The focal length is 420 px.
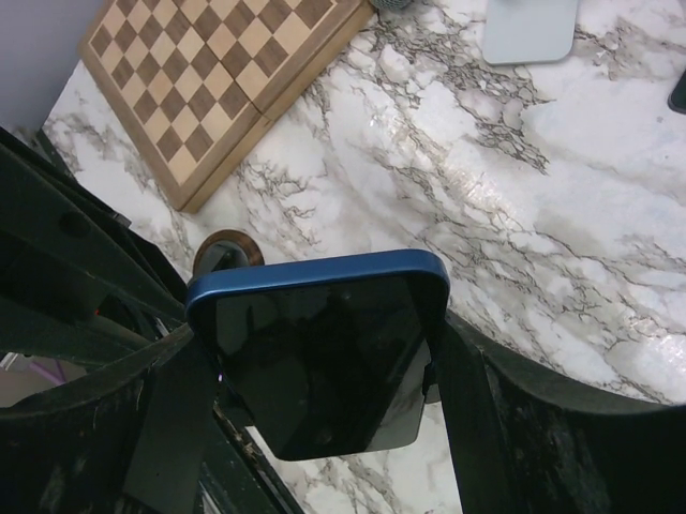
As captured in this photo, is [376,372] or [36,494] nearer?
[36,494]

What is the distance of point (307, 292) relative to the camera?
0.106m

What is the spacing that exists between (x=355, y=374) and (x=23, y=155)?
143 millimetres

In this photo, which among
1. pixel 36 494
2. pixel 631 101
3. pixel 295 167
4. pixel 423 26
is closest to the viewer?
pixel 36 494

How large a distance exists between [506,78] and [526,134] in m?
0.050

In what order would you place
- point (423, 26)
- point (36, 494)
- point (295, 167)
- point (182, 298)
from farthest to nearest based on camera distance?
point (295, 167)
point (423, 26)
point (182, 298)
point (36, 494)

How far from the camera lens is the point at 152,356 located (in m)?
0.100

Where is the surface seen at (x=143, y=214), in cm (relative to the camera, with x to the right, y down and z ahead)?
(-24.8, -5.5, 51.2)

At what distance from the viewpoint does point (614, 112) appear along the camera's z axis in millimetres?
311

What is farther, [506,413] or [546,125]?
[546,125]

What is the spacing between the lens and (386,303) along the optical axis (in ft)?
0.371

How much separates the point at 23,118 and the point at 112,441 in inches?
28.89

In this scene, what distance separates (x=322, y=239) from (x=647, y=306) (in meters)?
0.270

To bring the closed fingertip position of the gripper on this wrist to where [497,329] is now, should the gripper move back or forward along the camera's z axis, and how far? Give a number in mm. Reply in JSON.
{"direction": "forward", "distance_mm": 193}

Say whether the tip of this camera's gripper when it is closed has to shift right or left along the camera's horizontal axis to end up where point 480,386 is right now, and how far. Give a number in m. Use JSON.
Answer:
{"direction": "right", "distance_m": 0.035}

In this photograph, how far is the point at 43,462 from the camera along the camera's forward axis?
6.0cm

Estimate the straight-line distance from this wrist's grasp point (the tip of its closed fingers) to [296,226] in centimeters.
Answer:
28.1

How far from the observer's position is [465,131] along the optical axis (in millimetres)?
356

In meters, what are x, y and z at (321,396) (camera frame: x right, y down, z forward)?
(-0.009, 0.048, 0.148)

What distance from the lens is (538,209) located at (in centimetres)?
33.1

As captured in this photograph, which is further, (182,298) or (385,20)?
(385,20)

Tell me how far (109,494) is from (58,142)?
0.658m

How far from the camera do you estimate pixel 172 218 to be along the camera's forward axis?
0.492 m

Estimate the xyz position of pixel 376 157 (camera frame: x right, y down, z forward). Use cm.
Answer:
(2.8, -9.4, 38.8)

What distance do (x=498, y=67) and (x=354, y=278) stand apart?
317 millimetres

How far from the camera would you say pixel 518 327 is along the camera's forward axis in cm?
33.6

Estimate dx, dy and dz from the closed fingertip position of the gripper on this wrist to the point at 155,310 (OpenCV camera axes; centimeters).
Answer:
(-6.4, -0.1, 0.5)
